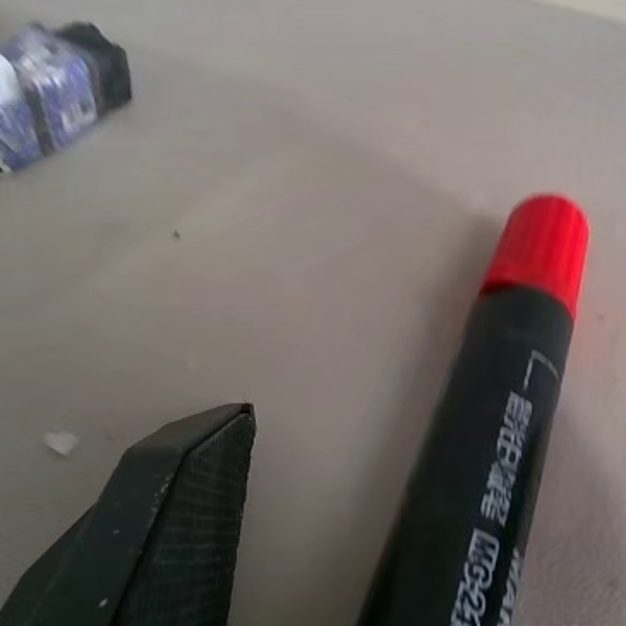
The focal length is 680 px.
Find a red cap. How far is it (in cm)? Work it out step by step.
Location: (544, 240)
Endpoints: (500, 237), (584, 262)
Apparent span = sqrt((584 - 500)**2 + (262 - 237)**2) = 88 px
True span ~ 1.6 cm
Distance from the camera = focal length * true span / apparent span = 680 * 1.6 / 88 = 12.4 cm
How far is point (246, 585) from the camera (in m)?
0.095
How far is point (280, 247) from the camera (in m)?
0.139
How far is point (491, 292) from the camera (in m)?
0.119
